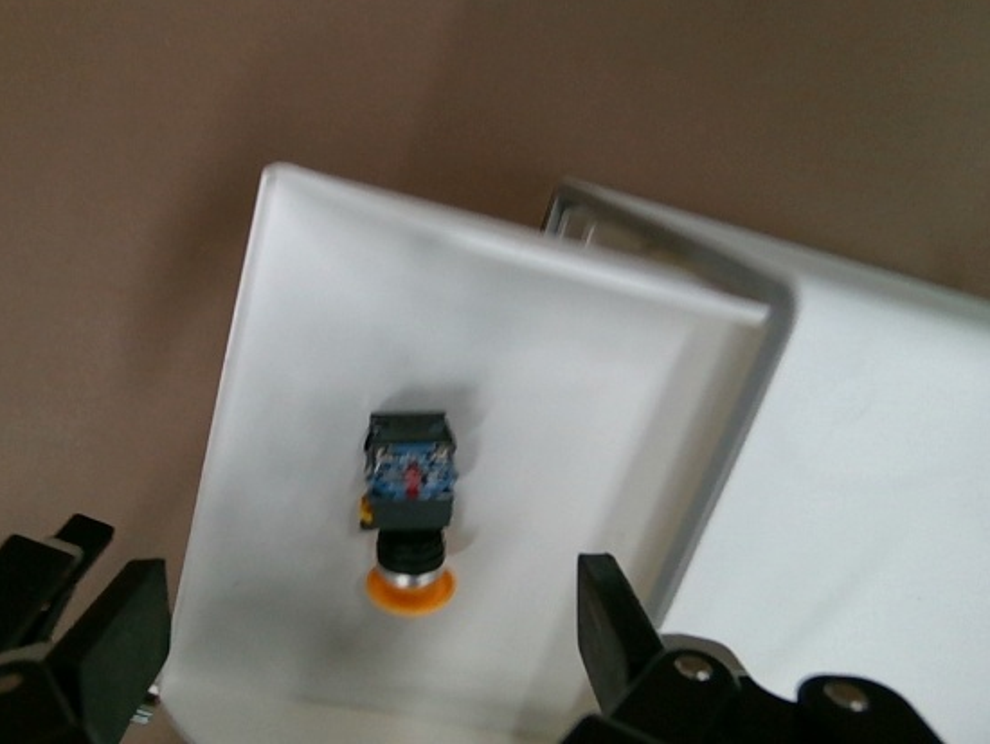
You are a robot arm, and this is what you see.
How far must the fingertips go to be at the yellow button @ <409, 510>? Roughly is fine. Roughly 5 in
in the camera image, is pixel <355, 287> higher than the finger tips Yes
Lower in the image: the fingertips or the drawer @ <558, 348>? The fingertips
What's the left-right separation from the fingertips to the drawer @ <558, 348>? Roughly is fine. Right by 3 in
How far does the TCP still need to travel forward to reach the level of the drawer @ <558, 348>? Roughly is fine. Roughly 5 in
